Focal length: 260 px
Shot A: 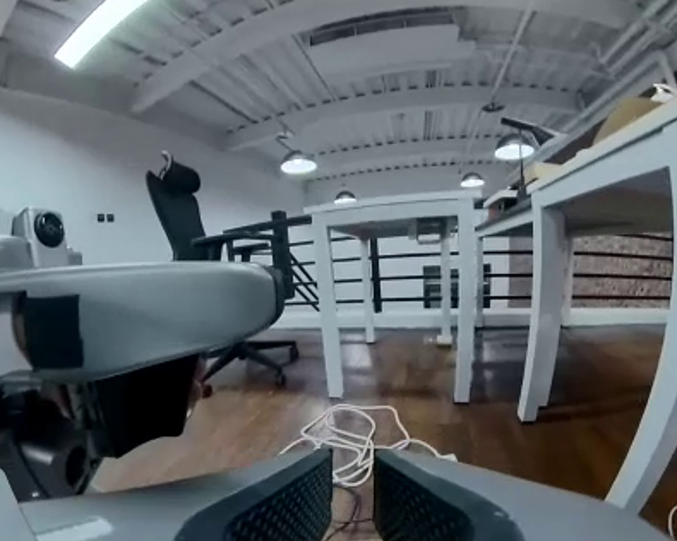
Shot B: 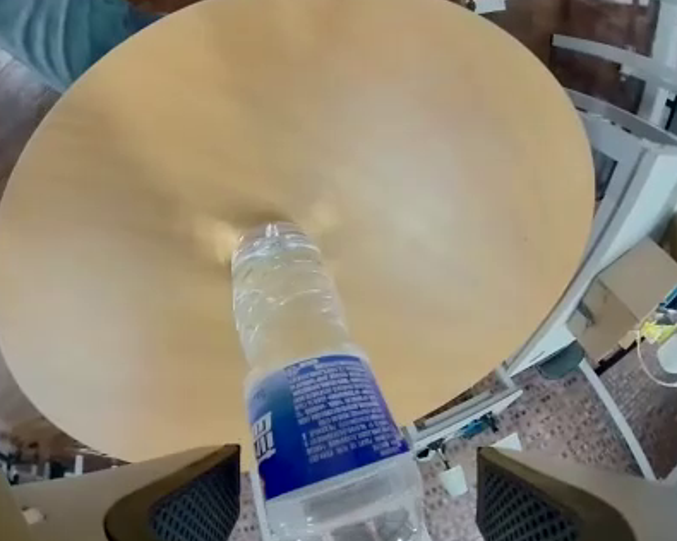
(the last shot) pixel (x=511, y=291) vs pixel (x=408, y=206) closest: Pixel (x=408, y=206).
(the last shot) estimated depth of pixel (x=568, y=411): 170.4 cm.
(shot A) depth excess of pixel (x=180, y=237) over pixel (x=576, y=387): 41.3 cm.
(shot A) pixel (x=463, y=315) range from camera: 79.5 cm.
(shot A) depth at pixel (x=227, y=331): 7.2 cm.
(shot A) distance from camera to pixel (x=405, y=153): 521.7 cm.
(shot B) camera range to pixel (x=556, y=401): 181.2 cm.
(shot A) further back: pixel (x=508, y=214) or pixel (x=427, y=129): Pixel (x=427, y=129).
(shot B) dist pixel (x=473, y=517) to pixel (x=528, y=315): 217.5 cm.
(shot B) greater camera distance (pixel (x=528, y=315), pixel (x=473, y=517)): Pixel (x=473, y=517).
